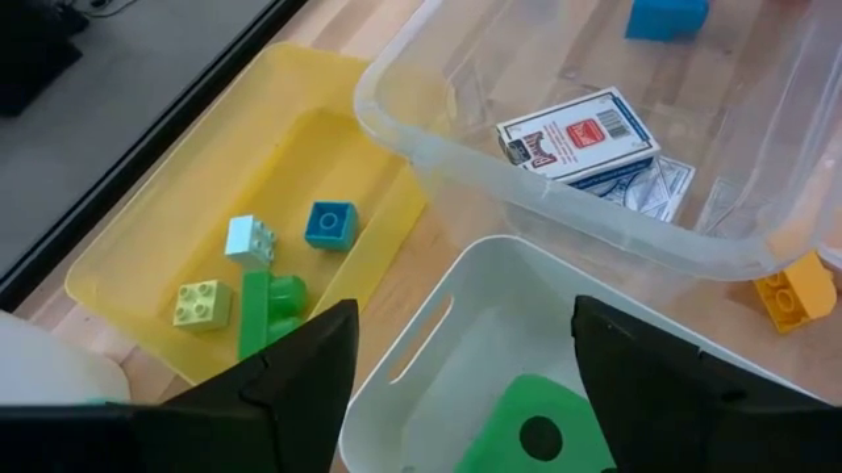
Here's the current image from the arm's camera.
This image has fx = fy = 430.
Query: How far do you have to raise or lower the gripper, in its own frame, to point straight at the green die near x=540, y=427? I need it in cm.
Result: 8.8 centimeters down
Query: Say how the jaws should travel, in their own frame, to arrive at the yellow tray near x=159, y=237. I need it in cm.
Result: 22.5 centimeters to the left, then 5.9 centimeters down, then 22.5 centimeters forward
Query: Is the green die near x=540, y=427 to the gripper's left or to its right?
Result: right
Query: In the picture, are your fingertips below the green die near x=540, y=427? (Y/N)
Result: N
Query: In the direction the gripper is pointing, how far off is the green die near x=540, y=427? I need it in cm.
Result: about 5.3 centimeters
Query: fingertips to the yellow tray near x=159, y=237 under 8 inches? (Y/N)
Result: N
